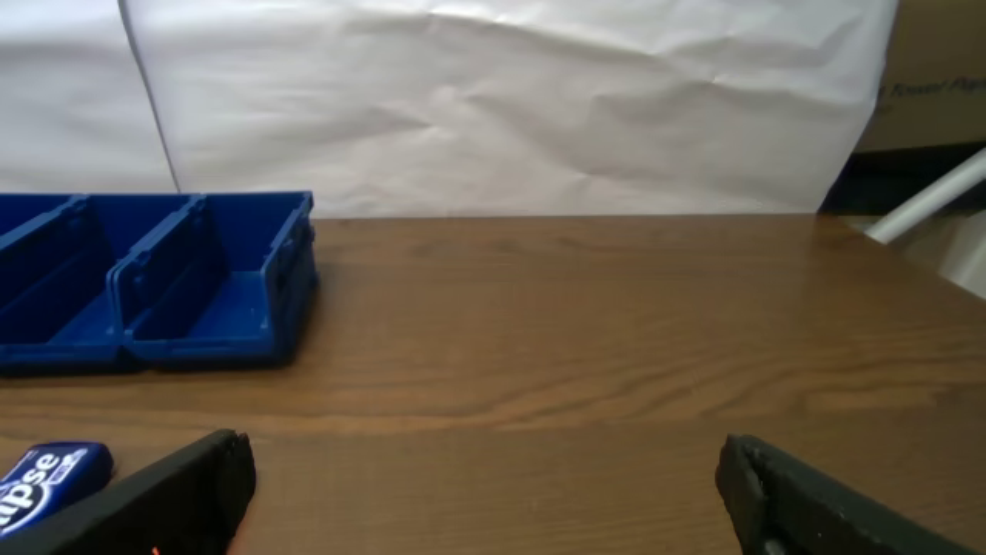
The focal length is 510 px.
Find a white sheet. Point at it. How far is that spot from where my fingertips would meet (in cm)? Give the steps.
Where the fingertips would meet: pixel (491, 437), depth ≈ 9.9 cm
White sheet: pixel (509, 93), depth ≈ 54.7 cm
Ahead = object depth − fingertip depth = 54.7 − 9.9 = 44.8 cm
Right of the fingertips ≈ 2.0 cm
Down from the fingertips ≈ -23.6 cm
Straight-line distance = √(ahead² + right² + down²) = √(44.8² + 2.0² + (-23.6)²) = 50.7 cm
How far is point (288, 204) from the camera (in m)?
0.46
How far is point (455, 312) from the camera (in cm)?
44.6
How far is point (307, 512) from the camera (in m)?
0.27
